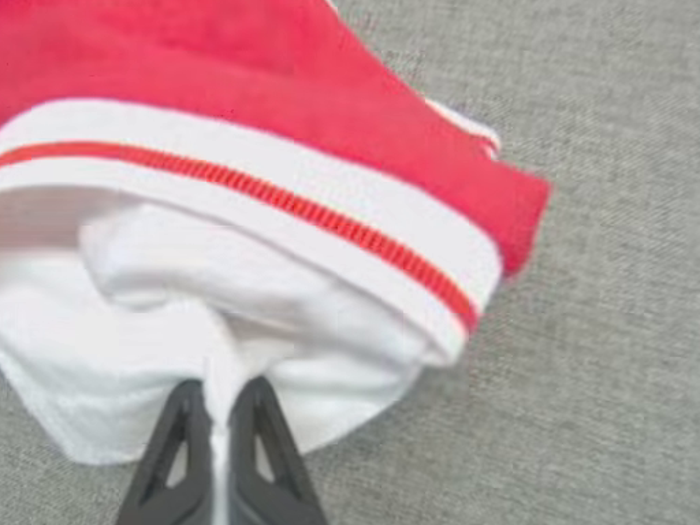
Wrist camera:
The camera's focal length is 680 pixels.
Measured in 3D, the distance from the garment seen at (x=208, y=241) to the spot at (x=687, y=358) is 0.104 m.
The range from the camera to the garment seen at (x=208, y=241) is 0.106 m.
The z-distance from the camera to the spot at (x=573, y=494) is 0.146 m.
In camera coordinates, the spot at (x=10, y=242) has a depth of 0.120 m.
